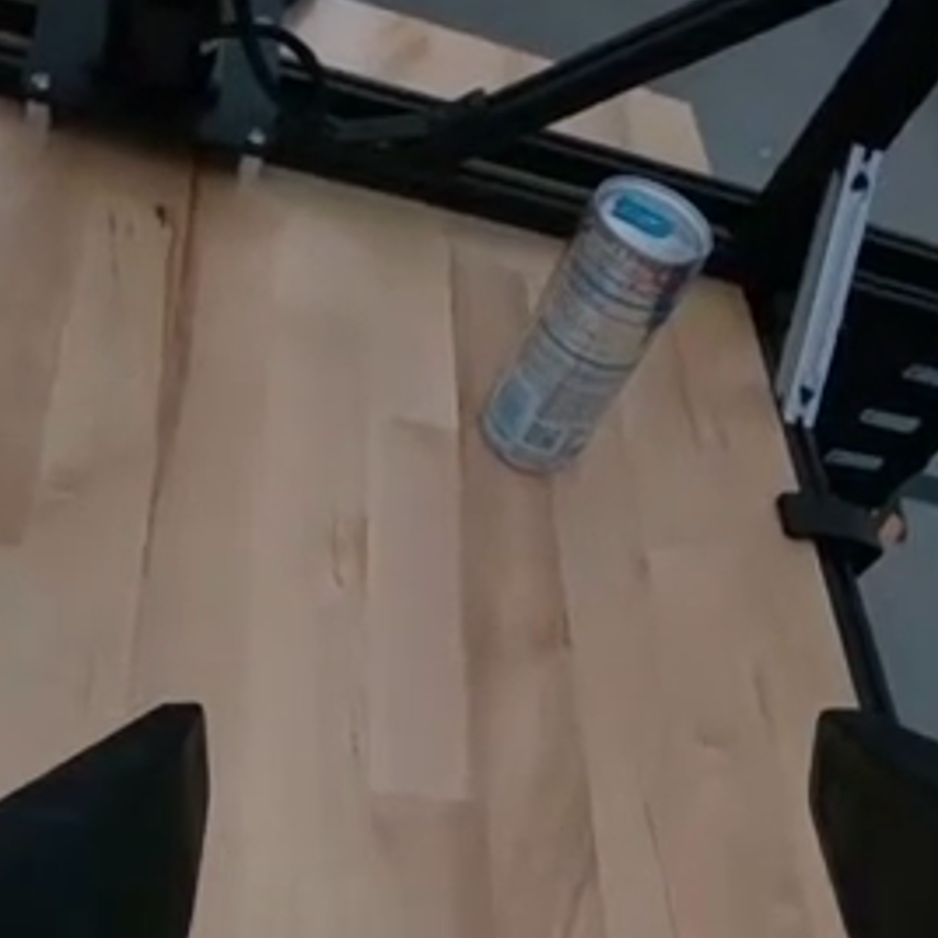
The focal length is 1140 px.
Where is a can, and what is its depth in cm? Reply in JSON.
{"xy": [631, 260], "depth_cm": 45.0}
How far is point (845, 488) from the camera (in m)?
0.846
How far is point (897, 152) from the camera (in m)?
2.835
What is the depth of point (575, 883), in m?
0.434
